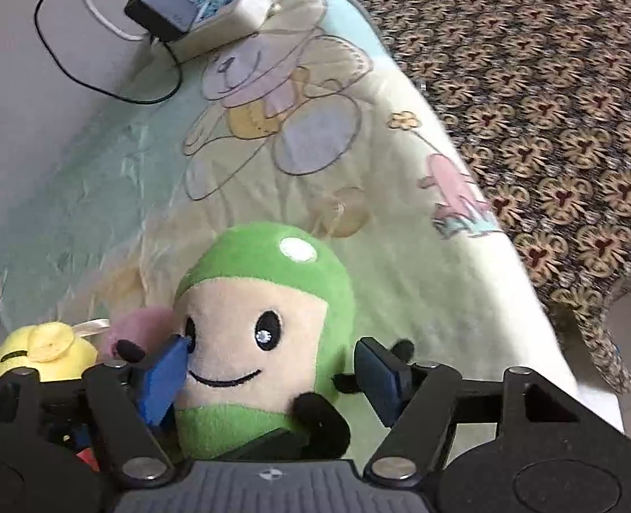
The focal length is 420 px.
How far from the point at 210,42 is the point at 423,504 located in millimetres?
432

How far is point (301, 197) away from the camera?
0.239m

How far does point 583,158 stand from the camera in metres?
0.269

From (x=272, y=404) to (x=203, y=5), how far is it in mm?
418

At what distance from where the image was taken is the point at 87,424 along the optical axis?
76mm

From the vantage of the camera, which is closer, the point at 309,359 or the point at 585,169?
the point at 309,359

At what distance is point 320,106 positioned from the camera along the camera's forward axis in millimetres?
260

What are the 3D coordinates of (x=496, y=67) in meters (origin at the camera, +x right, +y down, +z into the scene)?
(0.169, -0.170, 0.339)

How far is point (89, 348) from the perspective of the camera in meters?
0.217

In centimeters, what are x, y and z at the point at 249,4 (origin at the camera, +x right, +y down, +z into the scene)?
(-5.8, -23.8, 35.1)

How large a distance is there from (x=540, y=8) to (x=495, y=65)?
9.3 centimetres

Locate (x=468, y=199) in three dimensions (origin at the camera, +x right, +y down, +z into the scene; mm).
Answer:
(70, -25, 185)

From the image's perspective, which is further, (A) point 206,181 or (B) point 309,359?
(A) point 206,181

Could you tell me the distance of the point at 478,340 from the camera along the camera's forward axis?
156 mm

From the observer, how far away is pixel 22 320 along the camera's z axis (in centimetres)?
42.8

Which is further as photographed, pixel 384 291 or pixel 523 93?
pixel 523 93

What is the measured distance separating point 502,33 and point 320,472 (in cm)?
42.2

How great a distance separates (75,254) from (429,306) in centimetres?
36.9

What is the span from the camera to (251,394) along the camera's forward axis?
0.377 feet

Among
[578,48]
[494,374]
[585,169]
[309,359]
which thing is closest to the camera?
[309,359]

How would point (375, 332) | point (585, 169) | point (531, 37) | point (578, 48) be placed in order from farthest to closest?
1. point (531, 37)
2. point (578, 48)
3. point (585, 169)
4. point (375, 332)

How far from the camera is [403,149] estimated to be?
21.1cm

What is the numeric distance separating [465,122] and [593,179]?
124mm
